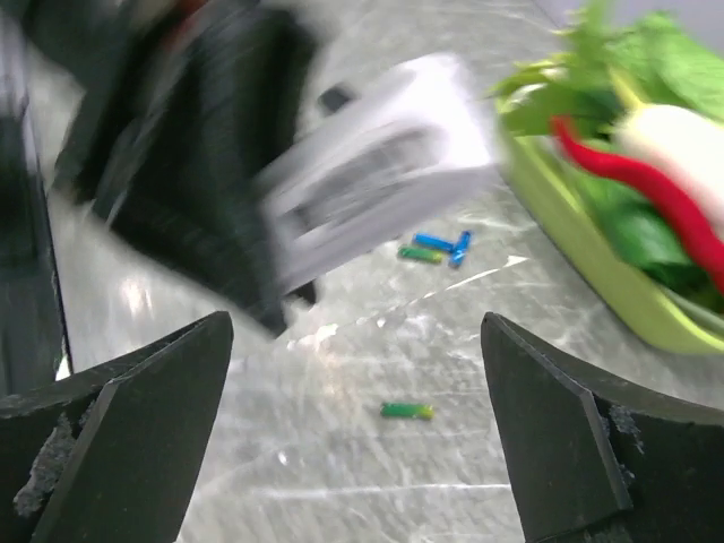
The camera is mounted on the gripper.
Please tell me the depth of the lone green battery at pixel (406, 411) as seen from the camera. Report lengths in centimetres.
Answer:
37.1 centimetres
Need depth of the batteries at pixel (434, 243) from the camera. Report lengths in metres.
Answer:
0.454 metres
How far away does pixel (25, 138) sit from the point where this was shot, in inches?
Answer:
18.1 inches
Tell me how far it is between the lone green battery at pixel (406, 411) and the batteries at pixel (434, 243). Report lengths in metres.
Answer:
0.170 metres
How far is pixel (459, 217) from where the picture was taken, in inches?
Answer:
19.0 inches
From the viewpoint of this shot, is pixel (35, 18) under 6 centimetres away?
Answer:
No
